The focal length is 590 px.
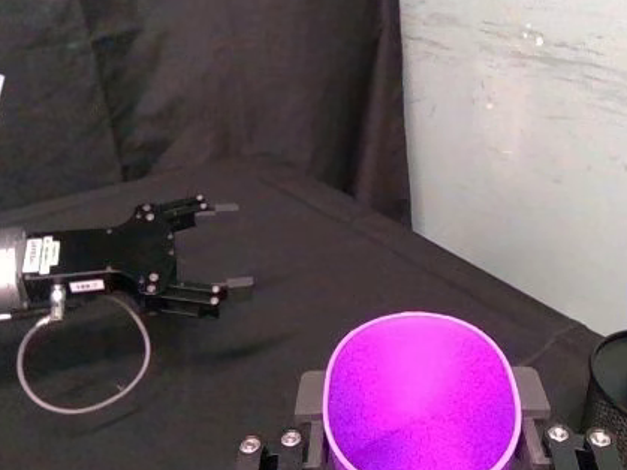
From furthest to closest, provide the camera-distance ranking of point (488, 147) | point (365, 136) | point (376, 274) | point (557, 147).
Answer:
point (365, 136) → point (488, 147) → point (557, 147) → point (376, 274)

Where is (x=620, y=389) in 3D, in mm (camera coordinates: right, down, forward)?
(168, 85, 311)

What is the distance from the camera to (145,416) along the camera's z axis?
457 millimetres

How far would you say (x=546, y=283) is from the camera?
0.902 m

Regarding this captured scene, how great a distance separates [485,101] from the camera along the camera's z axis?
35.34 inches

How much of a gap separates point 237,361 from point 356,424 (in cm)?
34.5

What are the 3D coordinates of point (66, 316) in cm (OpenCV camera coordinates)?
(-22.6, 7.5, 57.6)

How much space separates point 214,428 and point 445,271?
0.933 feet

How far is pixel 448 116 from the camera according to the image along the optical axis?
0.986 m

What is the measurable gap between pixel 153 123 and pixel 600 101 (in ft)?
2.019

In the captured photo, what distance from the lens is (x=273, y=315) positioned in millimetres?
560

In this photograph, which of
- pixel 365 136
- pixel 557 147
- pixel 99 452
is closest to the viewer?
pixel 99 452

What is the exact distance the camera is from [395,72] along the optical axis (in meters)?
1.019

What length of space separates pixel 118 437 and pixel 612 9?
689mm

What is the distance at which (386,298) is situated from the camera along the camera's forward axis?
0.573 m

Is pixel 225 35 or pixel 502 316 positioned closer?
pixel 502 316

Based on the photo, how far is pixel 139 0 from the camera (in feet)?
2.559

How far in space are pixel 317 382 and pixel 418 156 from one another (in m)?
0.966

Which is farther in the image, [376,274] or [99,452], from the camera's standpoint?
[376,274]

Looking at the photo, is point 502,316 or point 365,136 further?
point 365,136

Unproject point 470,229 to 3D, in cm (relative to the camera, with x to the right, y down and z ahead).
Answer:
(27.9, -0.9, 102.2)

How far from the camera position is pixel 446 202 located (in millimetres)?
1058

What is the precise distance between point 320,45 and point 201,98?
0.208 m
